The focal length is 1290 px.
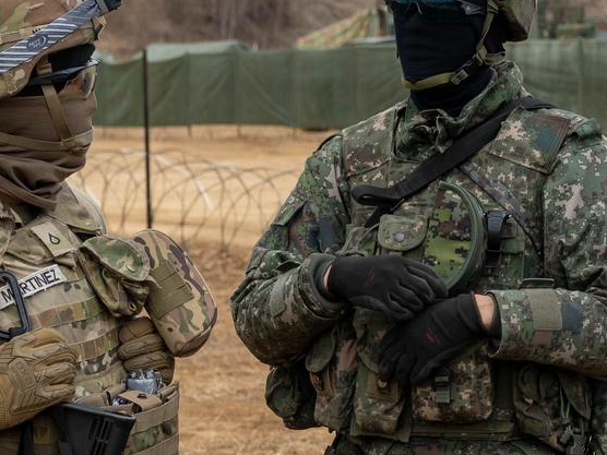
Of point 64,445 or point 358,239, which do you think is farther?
point 358,239

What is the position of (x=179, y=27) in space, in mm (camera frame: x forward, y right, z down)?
(48890, -4692, -7550)

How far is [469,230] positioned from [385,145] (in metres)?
0.36

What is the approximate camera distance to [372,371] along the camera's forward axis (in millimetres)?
3004

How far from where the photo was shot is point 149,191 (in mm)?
12873

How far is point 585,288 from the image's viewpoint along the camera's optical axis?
295 centimetres

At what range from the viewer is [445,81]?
3.08 metres

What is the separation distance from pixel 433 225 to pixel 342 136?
413 mm

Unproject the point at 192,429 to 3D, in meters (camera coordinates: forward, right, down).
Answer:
(7.89, -0.68, 1.25)

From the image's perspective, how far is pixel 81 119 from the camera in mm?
2752

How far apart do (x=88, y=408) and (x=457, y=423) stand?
3.00 ft

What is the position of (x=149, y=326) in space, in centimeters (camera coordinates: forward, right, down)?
(285, -34, 22)

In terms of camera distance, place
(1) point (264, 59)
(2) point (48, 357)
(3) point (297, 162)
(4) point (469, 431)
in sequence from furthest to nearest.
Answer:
(1) point (264, 59) > (3) point (297, 162) > (4) point (469, 431) > (2) point (48, 357)

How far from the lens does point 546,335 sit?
9.20 ft

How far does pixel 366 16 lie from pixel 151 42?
59.8 feet

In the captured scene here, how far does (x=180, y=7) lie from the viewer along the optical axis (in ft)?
163

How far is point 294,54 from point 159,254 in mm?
25069

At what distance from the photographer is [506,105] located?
3.13 meters

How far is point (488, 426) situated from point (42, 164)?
1.17 meters

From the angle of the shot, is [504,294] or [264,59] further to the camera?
[264,59]

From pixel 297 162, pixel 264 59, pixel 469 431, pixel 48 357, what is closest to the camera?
pixel 48 357

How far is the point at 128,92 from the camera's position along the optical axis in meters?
29.8

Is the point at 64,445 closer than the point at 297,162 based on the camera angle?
Yes
